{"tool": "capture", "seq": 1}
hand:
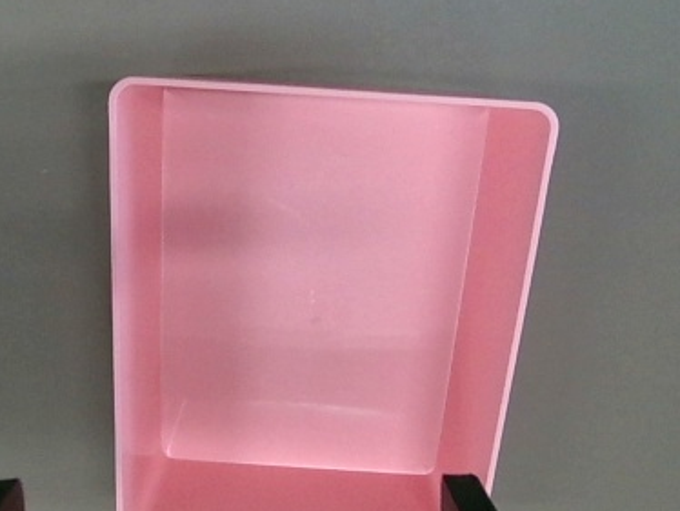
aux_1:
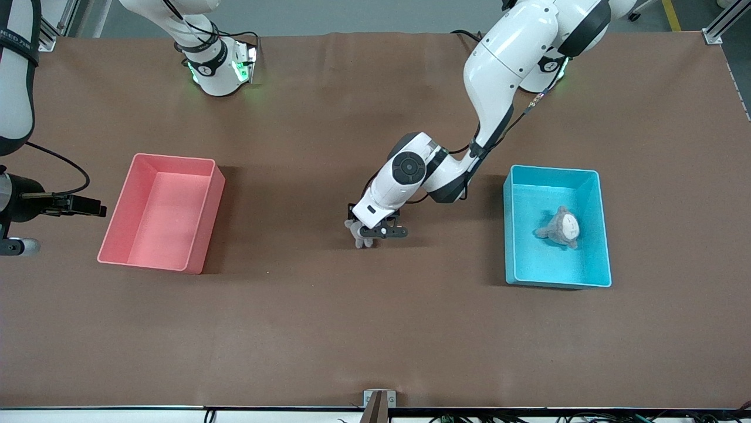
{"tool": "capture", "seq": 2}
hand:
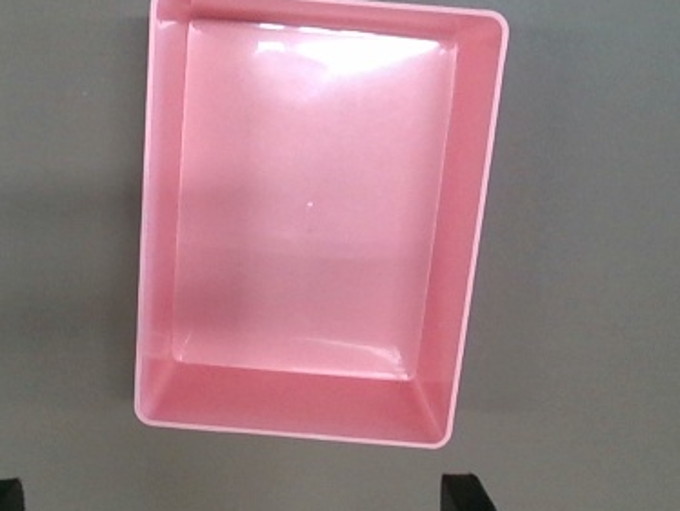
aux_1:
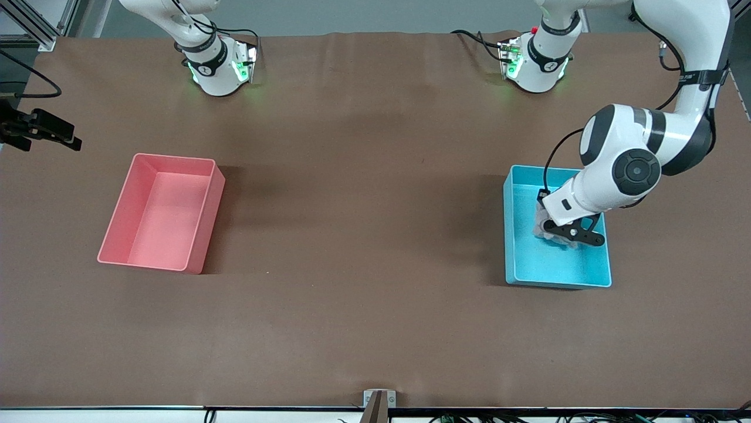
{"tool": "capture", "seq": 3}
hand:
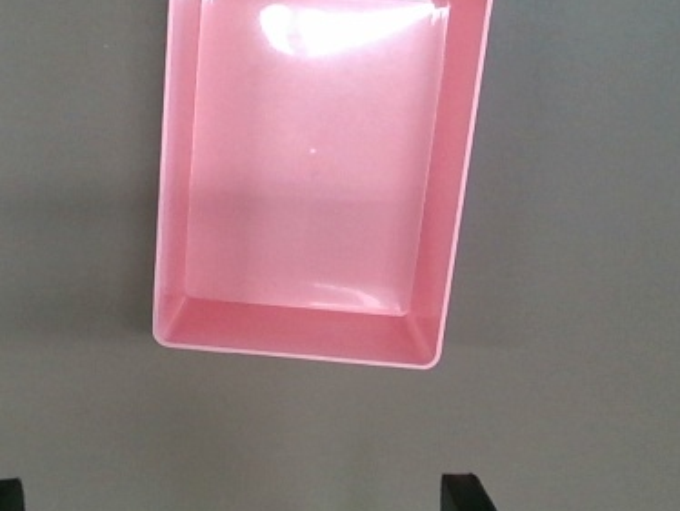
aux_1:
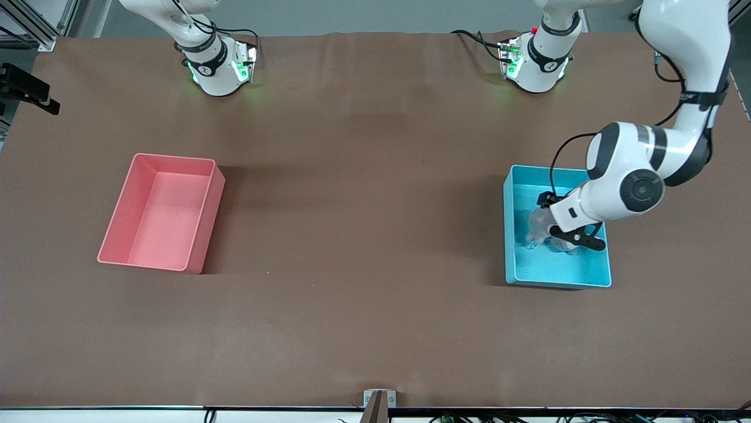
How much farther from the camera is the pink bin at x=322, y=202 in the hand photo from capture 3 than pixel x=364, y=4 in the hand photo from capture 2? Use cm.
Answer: 19.0 cm.
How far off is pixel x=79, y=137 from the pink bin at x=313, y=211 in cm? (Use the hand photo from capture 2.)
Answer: Roughly 20.6 cm.
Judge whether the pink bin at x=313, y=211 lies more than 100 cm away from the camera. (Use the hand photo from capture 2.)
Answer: Nope.
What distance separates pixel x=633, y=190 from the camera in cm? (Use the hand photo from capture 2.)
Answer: Roughly 60.9 cm.
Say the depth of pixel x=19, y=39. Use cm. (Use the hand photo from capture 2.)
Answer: Roughly 54.6 cm.
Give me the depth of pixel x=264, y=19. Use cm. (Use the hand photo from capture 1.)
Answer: Roughly 44.7 cm.
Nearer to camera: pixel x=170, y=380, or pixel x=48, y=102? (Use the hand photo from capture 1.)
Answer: Pixel x=48, y=102.
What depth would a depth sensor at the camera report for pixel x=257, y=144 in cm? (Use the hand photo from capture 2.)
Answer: Roughly 58.0 cm.
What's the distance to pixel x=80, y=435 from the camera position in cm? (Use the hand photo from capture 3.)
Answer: Roughly 70.5 cm.
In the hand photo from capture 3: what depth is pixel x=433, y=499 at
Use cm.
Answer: Roughly 74.6 cm.
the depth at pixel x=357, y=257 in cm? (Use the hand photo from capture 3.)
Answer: Roughly 67.3 cm.
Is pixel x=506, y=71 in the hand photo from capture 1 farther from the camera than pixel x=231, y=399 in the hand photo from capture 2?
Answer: Nope.
